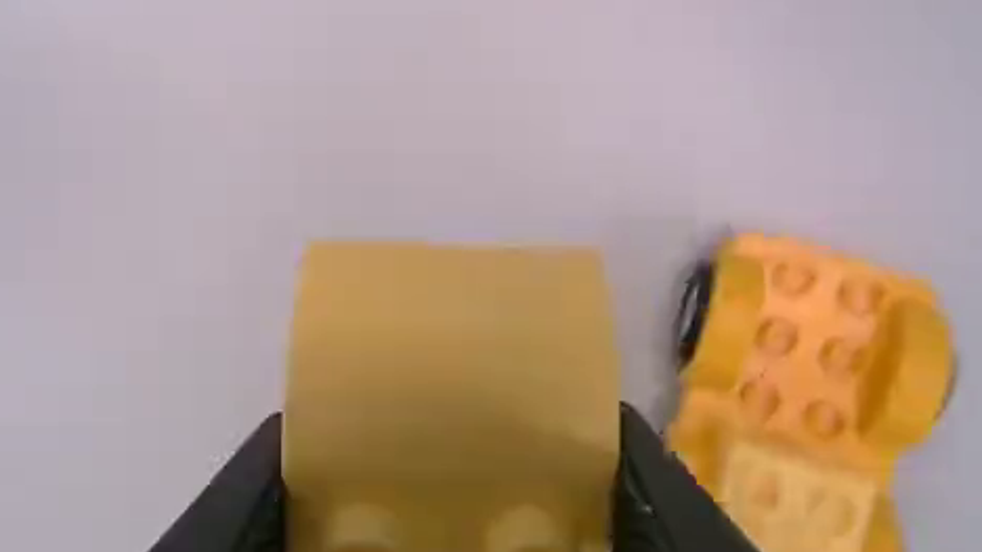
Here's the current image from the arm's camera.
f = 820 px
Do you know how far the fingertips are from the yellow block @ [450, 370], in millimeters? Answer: 21
